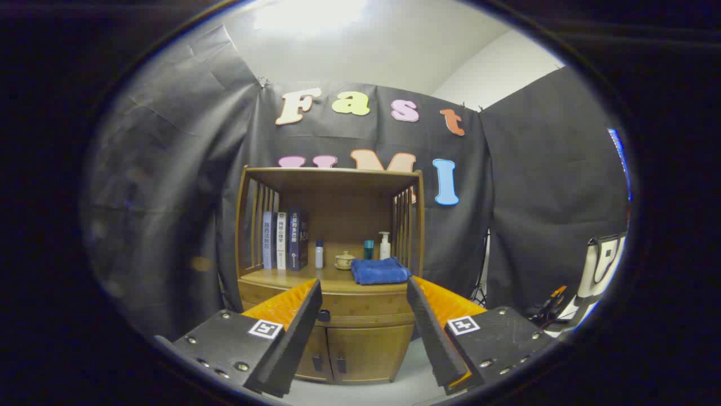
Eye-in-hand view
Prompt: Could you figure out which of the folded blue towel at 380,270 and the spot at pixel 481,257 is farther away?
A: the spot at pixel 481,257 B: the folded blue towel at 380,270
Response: A: the spot at pixel 481,257

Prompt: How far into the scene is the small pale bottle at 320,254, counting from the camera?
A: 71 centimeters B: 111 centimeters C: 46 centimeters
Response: A: 71 centimeters

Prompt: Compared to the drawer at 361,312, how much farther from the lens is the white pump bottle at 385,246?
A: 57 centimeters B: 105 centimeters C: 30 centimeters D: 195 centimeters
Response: C: 30 centimeters

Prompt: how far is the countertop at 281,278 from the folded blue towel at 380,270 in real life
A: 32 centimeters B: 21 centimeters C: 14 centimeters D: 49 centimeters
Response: A: 32 centimeters

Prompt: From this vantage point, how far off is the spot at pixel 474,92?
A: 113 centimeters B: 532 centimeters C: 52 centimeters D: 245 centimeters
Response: A: 113 centimeters

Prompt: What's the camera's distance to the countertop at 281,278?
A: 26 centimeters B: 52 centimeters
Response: B: 52 centimeters

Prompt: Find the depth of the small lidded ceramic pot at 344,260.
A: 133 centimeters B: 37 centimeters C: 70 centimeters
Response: C: 70 centimeters

